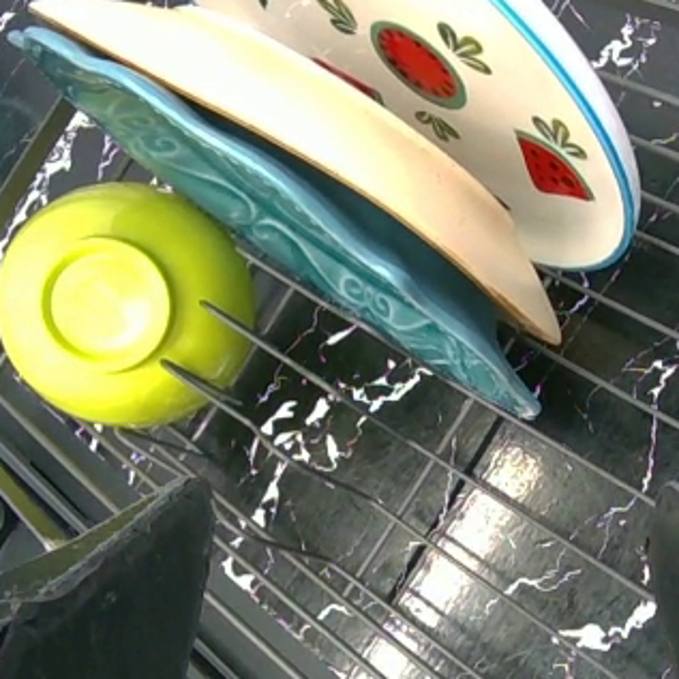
With the yellow-green bowl at (110, 275) as the goal, is the required motion of the teal plate at (315, 228) to the left or to the right in the image?
1: right
2: left
Answer:
2
Is the yellow-green bowl at (110, 275) narrow enough for the jaws at an opening of 20 centimeters?
1: No
2: Yes
Answer:
2
If the gripper picked up the teal plate at (315, 228), would it bring it closer to the camera or farther from the camera to place it at the dish rack at (433, 542)?
1: closer
2: farther
Answer:
2
On screen, is the dish rack at (433, 542) positioned down or up compared with the yellow-green bowl at (110, 275)?
1: down
2: up
Answer:
1
Horizontally, relative to the dish rack at (433, 542), is the teal plate at (315, 228) left or right in the picture?
1: right
2: left
Answer:
2
If the teal plate at (315, 228) stays put, does the yellow-green bowl at (110, 275) need a nudge closer to the camera or farther from the camera to meet it?
1: farther
2: closer
Answer:
2
To get to the dish rack at (433, 542), what vertical direction in the photo does the teal plate at (315, 228) need to move in?
1: down
2: up
Answer:
1
